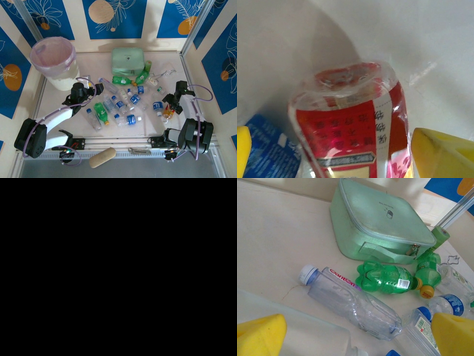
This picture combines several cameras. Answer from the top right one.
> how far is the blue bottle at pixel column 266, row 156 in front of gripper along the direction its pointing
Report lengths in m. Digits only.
0.013
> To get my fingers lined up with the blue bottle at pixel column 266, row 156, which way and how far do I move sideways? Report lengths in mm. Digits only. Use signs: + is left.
41
